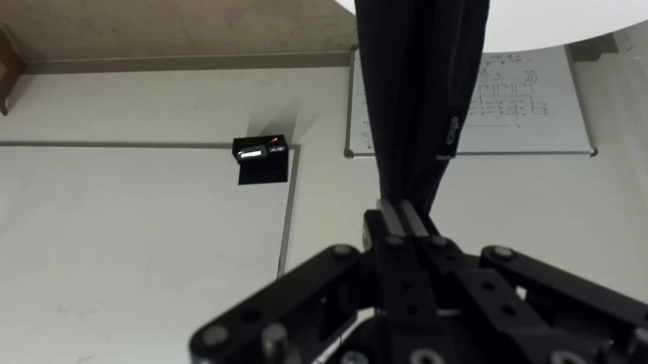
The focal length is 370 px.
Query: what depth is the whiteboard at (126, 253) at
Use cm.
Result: ~140.3 centimeters
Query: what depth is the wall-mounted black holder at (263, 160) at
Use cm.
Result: ~144.3 centimeters
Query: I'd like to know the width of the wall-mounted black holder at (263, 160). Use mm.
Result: ~197 millimeters
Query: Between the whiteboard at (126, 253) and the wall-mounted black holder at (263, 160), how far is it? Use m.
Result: ~0.622 meters
